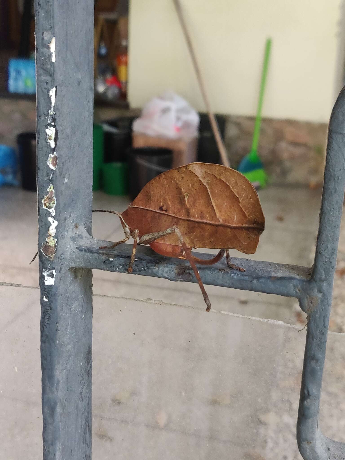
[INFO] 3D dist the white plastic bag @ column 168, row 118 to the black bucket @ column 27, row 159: 2.6 feet.
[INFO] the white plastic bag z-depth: 12.3 feet.
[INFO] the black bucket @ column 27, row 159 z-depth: 12.3 feet.
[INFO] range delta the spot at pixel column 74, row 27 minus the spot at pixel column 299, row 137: -7.6 feet.
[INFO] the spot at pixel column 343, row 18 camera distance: 12.2 feet.
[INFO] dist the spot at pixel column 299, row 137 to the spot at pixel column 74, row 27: 8.2 feet.
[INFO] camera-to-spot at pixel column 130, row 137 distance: 12.8 feet.
